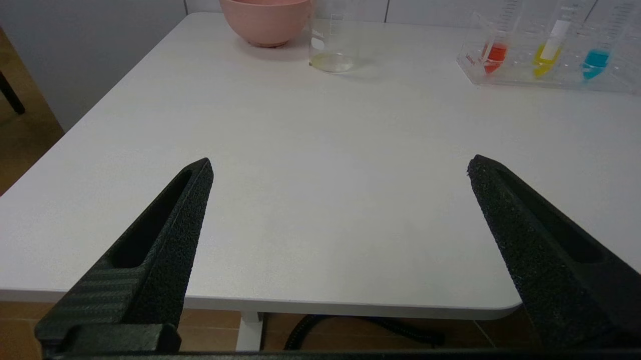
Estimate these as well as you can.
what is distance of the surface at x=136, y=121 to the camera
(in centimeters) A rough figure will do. About 36 centimeters from the camera.
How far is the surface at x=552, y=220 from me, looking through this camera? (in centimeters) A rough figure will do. Estimated at 9 centimeters.
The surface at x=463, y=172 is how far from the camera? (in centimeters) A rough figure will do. 33 centimeters.
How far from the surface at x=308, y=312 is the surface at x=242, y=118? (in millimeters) Around 236 millimeters.
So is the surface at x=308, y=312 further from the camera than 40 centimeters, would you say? no
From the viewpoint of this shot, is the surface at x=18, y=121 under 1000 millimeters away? no
